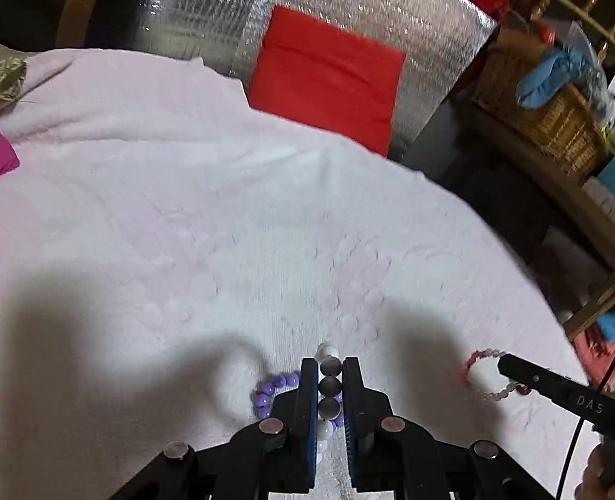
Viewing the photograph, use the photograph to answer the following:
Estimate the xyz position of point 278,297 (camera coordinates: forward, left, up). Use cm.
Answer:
(23.7, 2.3, -3.7)

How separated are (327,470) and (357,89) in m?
0.80

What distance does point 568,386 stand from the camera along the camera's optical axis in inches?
4.95

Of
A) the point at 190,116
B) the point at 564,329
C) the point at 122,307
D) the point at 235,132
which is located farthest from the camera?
the point at 564,329

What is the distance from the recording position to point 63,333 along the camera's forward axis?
0.14m

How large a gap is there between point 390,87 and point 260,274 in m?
0.77

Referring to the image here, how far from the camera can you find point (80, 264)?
0.18 meters

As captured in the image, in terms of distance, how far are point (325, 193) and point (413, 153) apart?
2.676ft

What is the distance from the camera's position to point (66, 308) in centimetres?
15.5

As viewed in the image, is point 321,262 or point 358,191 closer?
point 321,262

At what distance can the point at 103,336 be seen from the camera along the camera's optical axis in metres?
0.16

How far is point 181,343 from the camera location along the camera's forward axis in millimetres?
178

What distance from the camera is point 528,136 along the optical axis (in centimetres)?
60.1

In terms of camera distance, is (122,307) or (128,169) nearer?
(122,307)

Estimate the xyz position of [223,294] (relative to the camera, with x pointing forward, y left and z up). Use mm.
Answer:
(219, 63, -32)

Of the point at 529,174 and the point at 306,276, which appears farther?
the point at 529,174

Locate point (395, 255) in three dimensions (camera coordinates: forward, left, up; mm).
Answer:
(350, -104, -5)

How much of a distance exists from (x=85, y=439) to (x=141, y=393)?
0.154 feet

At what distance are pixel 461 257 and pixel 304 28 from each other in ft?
2.28

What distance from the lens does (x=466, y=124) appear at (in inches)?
34.66

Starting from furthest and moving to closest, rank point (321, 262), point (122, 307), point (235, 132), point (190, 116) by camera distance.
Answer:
point (235, 132) → point (190, 116) → point (321, 262) → point (122, 307)

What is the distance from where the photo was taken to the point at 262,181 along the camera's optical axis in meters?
0.36

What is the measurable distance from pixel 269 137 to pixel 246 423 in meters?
0.43
